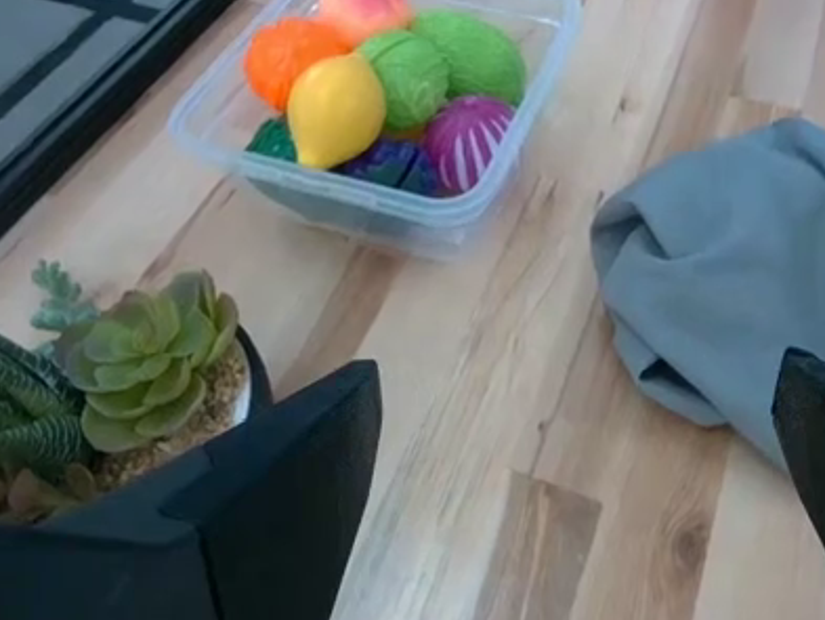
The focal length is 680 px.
Q1. Which way should you move, and how far in each direction, so you point directly at the green ball at [488, 70], in m? A rough figure will do.
A1. left 0.02 metres / up 0.03 metres

Q2. Does the grey cloth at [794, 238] lie on the left-hand or right-hand side of the gripper?
A2. right

Q3. Which way is the potted succulent at [3, 446], left or right of the gripper jaws?
A3. left

Q4. If I'm looking through this camera, how far away is the grey cloth, in m? A rough figure will do.
A4. 0.30 metres

Q5. How far back from the lens is the green ball at [488, 70], in m? A rough figure will do.
A5. 0.37 metres

Q6. The potted succulent at [3, 446] — how far ahead of the fingertips along the approach axis, in m? A rough figure will do.
A6. 0.07 metres

